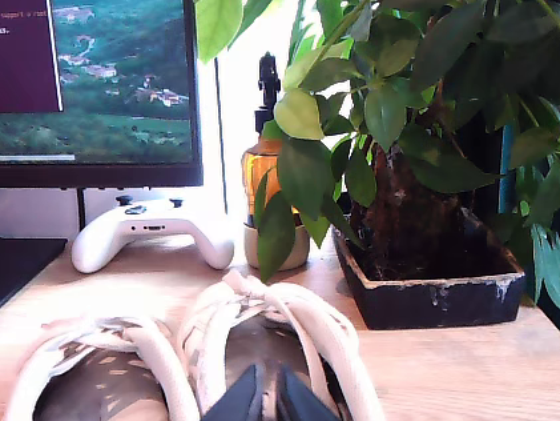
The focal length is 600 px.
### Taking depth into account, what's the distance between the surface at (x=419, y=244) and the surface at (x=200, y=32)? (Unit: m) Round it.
0.24 m.

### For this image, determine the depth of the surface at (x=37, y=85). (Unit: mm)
444 mm.

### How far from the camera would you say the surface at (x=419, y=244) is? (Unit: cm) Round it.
51 cm.

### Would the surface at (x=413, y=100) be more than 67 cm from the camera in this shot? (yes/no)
No.

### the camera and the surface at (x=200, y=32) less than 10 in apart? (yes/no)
No.

